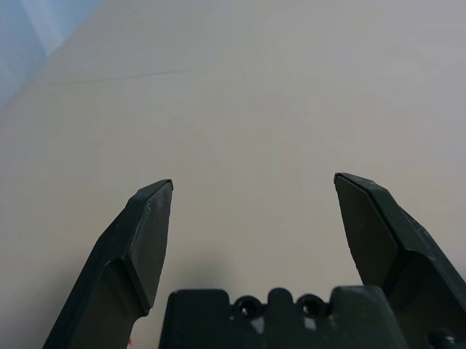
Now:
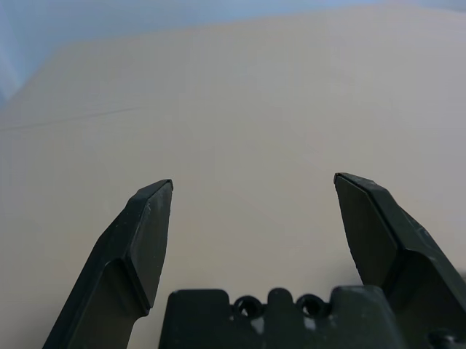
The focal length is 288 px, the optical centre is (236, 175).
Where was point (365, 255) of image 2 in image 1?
on the gripper
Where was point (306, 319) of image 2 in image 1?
on the gripper
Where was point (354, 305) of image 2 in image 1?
on the gripper
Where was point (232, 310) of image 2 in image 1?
on the gripper
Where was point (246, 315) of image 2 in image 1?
on the gripper
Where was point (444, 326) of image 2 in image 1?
on the gripper
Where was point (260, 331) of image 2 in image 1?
on the gripper
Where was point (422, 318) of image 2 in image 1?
on the gripper
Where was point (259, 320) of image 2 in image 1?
on the gripper
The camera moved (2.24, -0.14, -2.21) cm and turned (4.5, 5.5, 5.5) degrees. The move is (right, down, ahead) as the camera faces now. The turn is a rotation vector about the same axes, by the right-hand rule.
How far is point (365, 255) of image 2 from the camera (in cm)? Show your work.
Same point in image 1: it moves with the camera, so can't triangulate
Depth by eye: about 9.6 cm
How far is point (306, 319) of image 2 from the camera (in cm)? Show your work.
Same point in image 1: it moves with the camera, so can't triangulate
Depth by eye: about 5.5 cm
